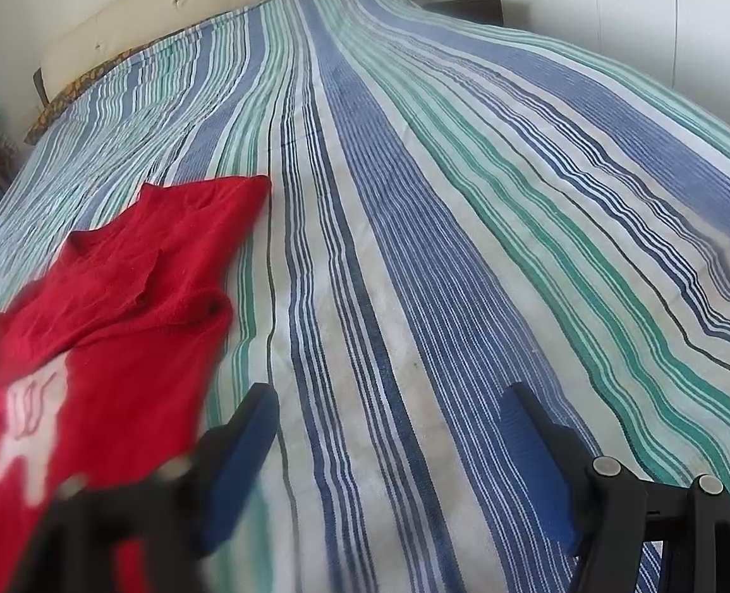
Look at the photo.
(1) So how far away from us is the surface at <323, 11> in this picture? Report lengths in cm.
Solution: 111.9 cm
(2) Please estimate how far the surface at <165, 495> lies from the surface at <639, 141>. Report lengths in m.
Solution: 0.369 m
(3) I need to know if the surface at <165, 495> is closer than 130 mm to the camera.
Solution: Yep
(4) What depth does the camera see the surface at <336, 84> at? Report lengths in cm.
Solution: 51.3 cm
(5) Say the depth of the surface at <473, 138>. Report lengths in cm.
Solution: 32.5 cm
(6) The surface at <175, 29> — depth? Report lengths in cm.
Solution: 121.7 cm
